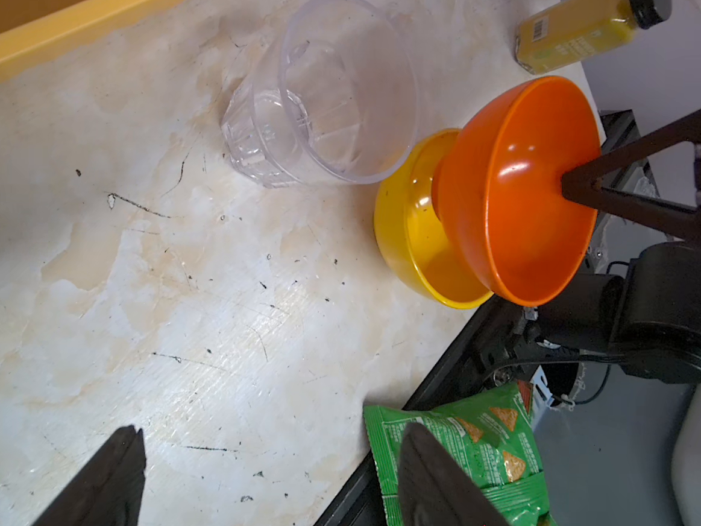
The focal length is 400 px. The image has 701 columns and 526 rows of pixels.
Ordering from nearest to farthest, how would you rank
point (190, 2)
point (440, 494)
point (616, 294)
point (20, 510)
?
1. point (440, 494)
2. point (20, 510)
3. point (190, 2)
4. point (616, 294)

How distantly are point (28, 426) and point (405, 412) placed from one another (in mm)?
234

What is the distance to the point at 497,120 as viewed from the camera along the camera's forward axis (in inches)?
8.66

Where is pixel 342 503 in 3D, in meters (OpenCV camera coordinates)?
(-0.010, 0.152, 0.298)

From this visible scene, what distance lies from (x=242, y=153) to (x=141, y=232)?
0.07m

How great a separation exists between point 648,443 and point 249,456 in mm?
539

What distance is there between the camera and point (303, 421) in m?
0.28

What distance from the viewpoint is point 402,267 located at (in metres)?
0.27

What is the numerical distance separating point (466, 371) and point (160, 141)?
306 mm

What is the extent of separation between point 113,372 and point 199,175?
113 millimetres

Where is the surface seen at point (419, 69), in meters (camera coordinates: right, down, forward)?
(0.055, -0.154, 0.347)

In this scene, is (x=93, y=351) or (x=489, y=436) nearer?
(x=93, y=351)

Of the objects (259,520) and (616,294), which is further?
(616,294)

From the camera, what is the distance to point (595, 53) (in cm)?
40.9

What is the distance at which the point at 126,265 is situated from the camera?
20.1cm

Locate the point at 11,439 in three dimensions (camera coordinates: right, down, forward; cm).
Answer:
(-16.0, 7.9, 17.0)

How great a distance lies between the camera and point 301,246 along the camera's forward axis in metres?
0.28

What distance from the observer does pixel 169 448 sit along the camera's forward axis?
0.724 feet

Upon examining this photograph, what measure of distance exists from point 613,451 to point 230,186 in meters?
0.52

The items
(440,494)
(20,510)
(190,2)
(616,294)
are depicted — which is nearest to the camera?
(440,494)

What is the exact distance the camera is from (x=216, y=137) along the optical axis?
0.23m

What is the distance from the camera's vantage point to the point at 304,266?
277 mm

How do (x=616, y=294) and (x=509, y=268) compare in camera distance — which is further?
(x=616, y=294)
